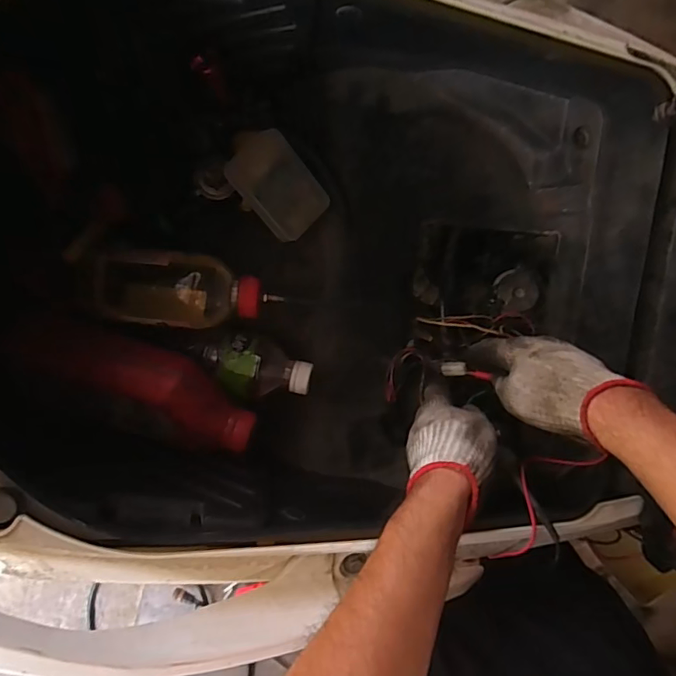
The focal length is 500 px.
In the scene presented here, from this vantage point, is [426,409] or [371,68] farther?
[371,68]

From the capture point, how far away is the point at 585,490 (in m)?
0.48

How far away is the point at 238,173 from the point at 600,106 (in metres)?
0.38

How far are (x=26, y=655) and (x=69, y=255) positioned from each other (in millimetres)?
346

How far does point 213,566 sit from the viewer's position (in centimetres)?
39.0

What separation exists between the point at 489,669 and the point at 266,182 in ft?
1.63

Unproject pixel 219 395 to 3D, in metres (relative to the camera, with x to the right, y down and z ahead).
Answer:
(-0.114, 0.055, 0.477)

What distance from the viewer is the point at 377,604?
0.30 metres

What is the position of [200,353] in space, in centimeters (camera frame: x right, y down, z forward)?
(-13.5, 1.5, 48.7)

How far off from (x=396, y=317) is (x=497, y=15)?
0.29 meters

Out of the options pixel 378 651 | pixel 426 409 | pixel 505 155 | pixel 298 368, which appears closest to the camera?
pixel 378 651

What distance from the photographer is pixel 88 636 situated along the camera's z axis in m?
0.31

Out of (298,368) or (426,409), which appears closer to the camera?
(426,409)

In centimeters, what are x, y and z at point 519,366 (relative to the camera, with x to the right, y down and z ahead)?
(15.5, 2.4, 42.3)

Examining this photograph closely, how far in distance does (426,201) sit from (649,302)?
24.7cm

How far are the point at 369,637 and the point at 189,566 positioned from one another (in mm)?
166

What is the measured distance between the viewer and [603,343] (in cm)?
49.6

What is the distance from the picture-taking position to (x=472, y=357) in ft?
1.66

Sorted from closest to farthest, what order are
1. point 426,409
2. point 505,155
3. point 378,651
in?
point 378,651 → point 426,409 → point 505,155

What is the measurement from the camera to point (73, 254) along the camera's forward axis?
493 mm

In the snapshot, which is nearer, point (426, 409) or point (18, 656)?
point (18, 656)

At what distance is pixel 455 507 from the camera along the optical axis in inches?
14.14

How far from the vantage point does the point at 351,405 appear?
0.55 meters
